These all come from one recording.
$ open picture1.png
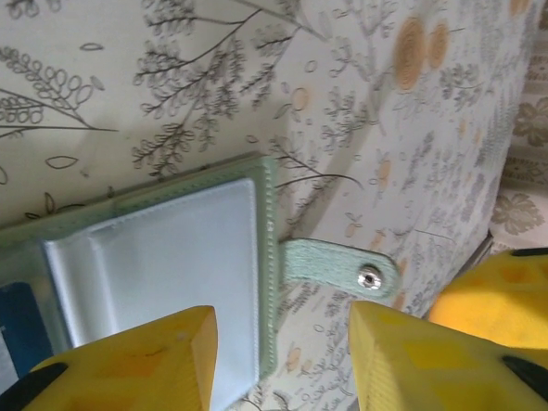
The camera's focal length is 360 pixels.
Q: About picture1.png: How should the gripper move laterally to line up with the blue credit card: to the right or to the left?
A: left
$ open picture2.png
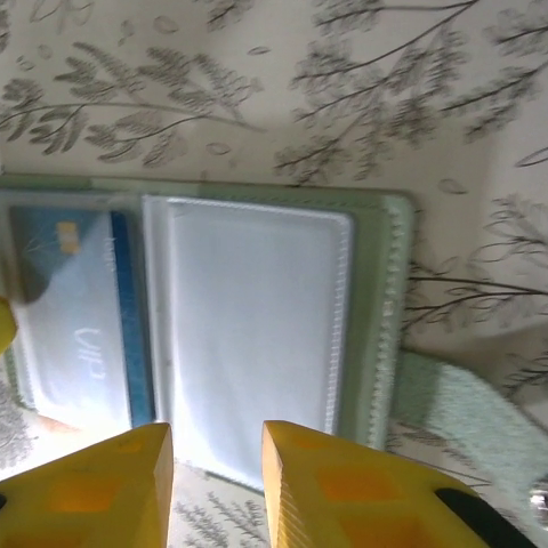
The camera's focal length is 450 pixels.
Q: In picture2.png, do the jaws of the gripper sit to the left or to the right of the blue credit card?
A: right
